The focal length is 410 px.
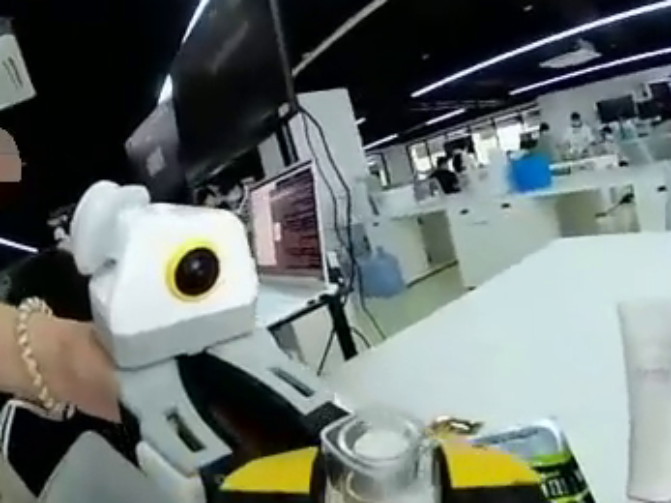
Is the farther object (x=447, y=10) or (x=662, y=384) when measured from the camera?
(x=447, y=10)

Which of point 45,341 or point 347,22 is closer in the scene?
point 45,341

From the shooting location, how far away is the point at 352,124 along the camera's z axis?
511.0 centimetres

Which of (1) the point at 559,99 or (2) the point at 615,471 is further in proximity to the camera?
(1) the point at 559,99

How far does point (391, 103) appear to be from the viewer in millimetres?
5512

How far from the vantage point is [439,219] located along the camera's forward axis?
3.974m

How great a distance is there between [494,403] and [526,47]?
505.5 centimetres

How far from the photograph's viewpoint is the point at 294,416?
0.537 ft

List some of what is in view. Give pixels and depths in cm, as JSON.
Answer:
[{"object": "white tube", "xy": [658, 405], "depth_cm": 17.4}, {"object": "green sachet", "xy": [532, 453], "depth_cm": 32.9}]

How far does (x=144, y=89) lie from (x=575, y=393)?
392.8cm

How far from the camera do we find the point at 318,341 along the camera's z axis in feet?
7.568

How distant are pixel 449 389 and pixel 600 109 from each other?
17.984 ft

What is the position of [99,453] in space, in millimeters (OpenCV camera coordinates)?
(-226, 182, 299)

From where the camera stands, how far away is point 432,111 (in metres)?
5.477

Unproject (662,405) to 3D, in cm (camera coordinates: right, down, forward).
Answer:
(19.2, 9.2, 17.1)

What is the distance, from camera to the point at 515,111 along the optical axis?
5244 mm

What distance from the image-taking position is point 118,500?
0.283m

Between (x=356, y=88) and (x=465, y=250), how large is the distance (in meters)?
3.192
